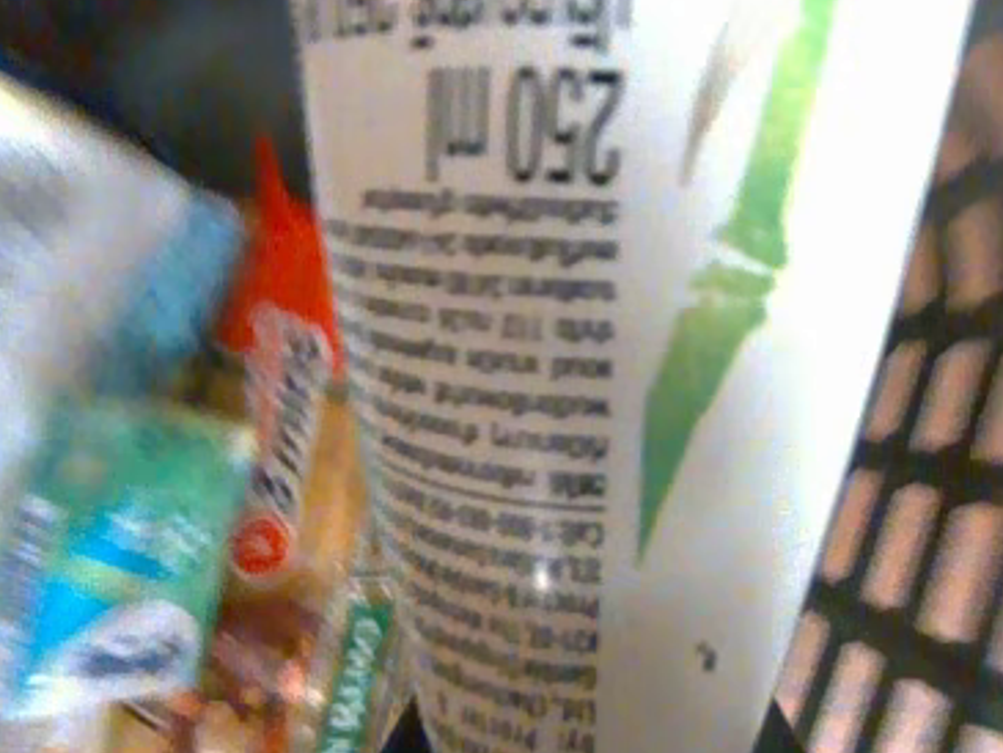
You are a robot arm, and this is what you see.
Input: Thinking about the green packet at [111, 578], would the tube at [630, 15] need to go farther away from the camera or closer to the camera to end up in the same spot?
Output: Farther
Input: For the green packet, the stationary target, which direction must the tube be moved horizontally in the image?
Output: Left
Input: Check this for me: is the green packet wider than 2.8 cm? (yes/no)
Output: Yes
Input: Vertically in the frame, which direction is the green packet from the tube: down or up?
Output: Down
